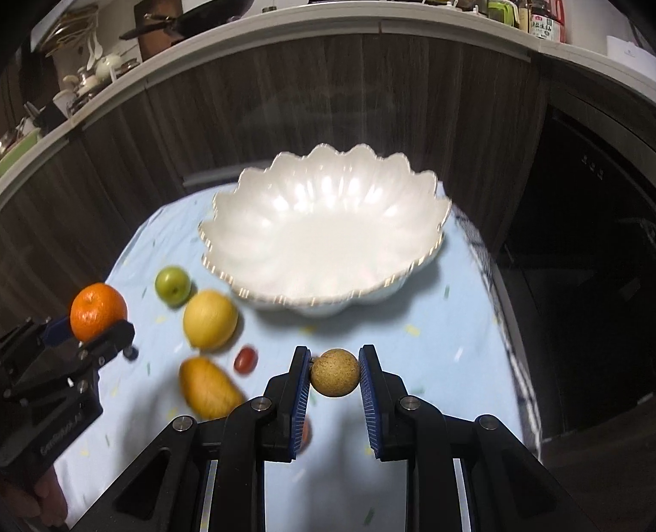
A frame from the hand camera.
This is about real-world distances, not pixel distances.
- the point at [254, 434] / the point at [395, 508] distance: 17.2 cm
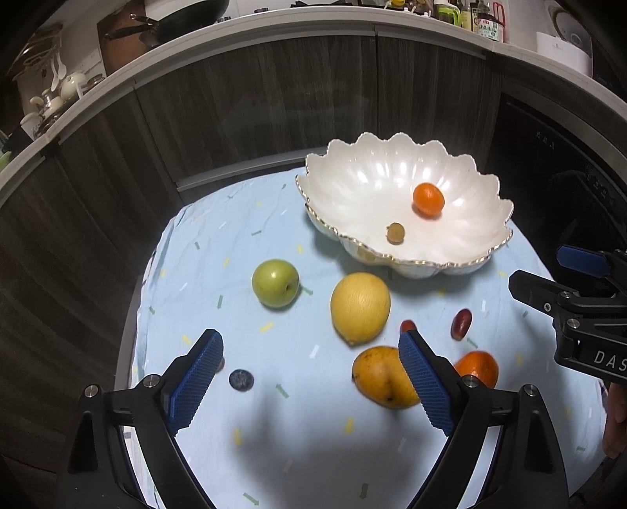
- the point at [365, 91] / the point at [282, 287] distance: 53.9 cm
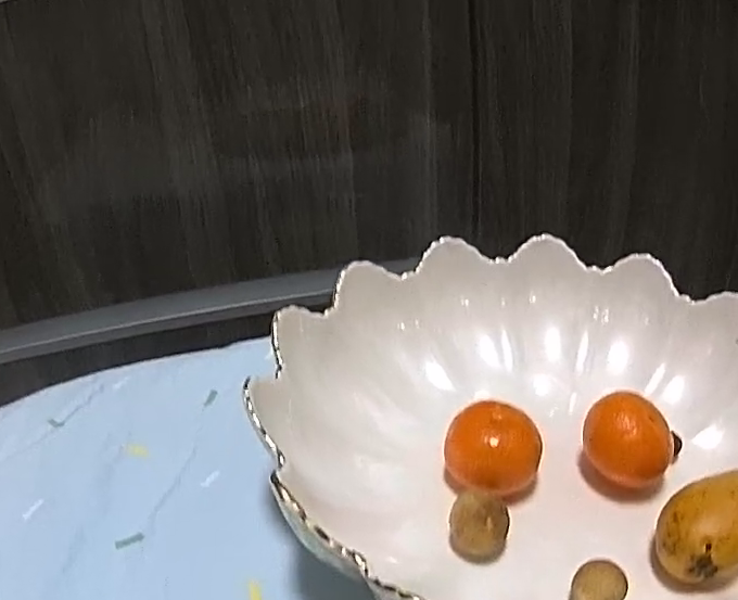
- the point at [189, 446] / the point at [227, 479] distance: 3.6 cm
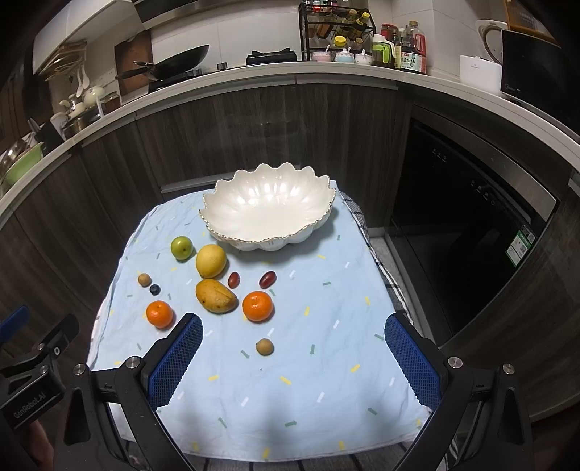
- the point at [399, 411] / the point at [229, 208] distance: 51.6 cm
